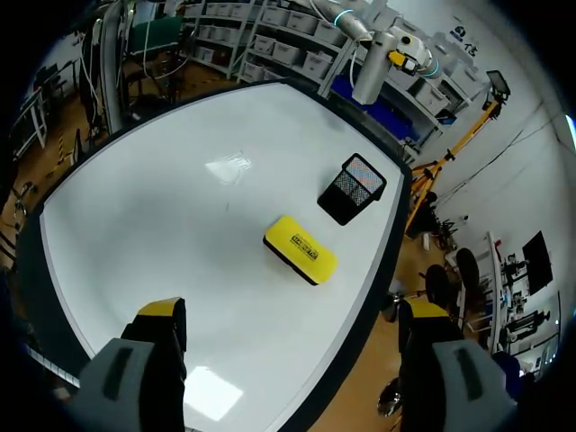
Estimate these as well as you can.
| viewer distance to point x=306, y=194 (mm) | 355 |
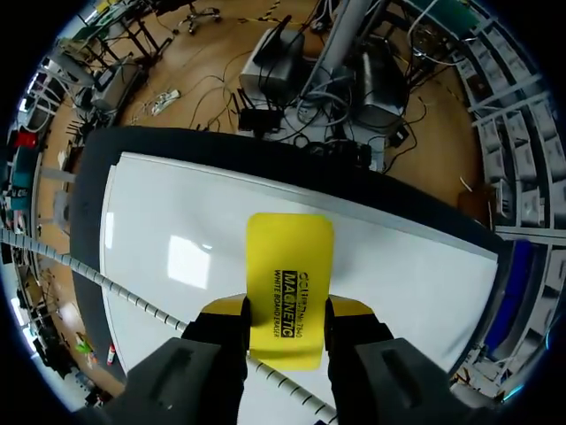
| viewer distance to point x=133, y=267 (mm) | 195 |
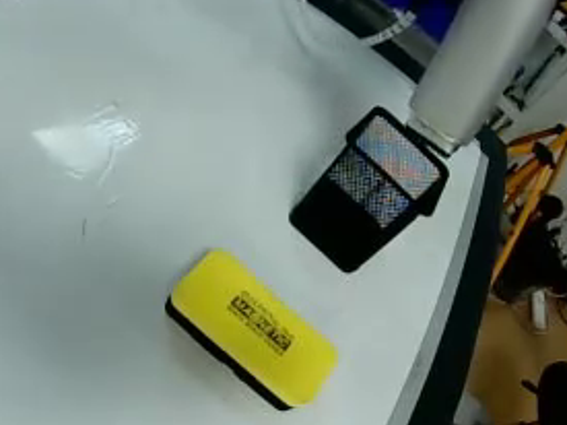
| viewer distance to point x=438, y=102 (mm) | 256 |
